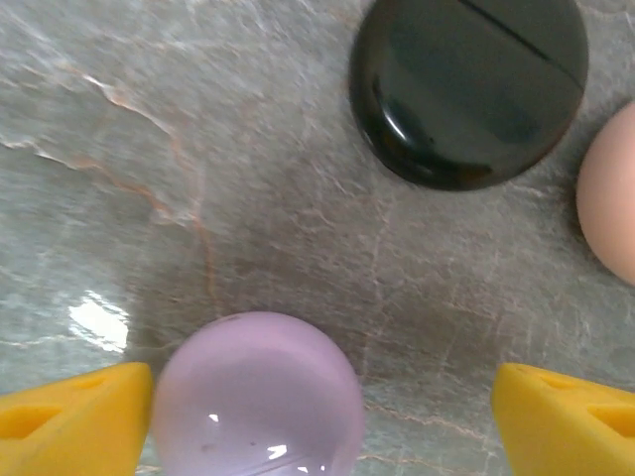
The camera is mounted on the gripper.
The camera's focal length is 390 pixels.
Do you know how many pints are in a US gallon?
8 pints

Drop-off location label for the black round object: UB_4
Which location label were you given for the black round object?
UB_4

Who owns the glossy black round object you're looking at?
I can't tell from the photo.

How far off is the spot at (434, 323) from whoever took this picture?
about 10.2 centimetres

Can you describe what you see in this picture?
Three smooth, round objects in black, lilac and peachy pink rest on a grey, veined, marble-like surface, with yellow gripper fingers at the lower edges.

